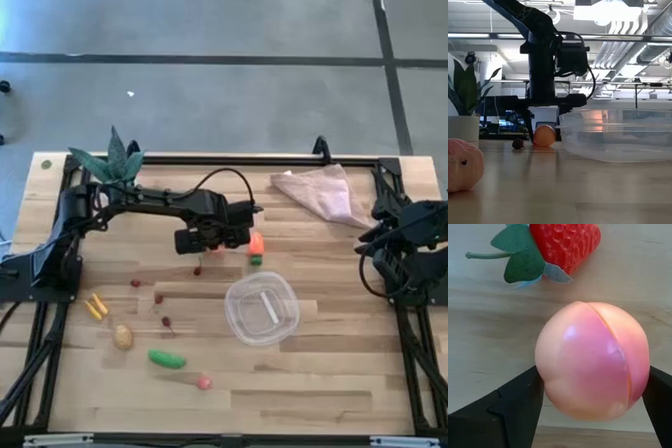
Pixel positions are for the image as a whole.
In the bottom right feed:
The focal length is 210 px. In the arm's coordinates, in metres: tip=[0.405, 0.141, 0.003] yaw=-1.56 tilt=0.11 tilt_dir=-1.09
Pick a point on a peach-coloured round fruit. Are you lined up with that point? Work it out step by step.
Peach-coloured round fruit: at (591, 366)
Where the gripper would land: (596, 375)
Error right in the image ≈ -0.007 m
Error up in the image ≈ 0.017 m
Image right, in the arm's axes = (cos(yaw), sin(yaw)) = (cos(-1.56), sin(-1.56)) = (0.011, -1.000)
Image up, in the arm's axes = (-sin(yaw), cos(yaw)) = (1.000, 0.011)
Move = error right × image right + error up × image up = -0.007 × (0.011, -1.000) + 0.017 × (1.000, 0.011) = (0.017, 0.007) m
Target = tip + move = (0.405, 0.141) + (0.017, 0.007) = (0.422, 0.148) m
Length of the move = √(0.017² + 0.007²) = 0.018 m
Lined up (within 0.02 m)? 0.018 < 0.02, so yes
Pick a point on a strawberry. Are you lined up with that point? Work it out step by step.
Strawberry: at (563, 242)
Where the gripper would land: (596, 375)
Error right in the image ≈ -0.016 m
Error up in the image ≈ 0.062 m
Image right, in the arm's axes = (cos(yaw), sin(yaw)) = (cos(-1.56), sin(-1.56)) = (0.011, -1.000)
Image up, in the arm's axes = (-sin(yaw), cos(yaw)) = (1.000, 0.011)
Move = error right × image right + error up × image up = -0.016 × (0.011, -1.000) + 0.062 × (1.000, 0.011) = (0.062, 0.017) m
Target = tip + move = (0.405, 0.141) + (0.062, 0.017) = (0.467, 0.158) m
Length of the move = √(0.062² + 0.017²) = 0.064 m
Lined up (within 0.02 m)? 0.064 ≥ 0.02, so no
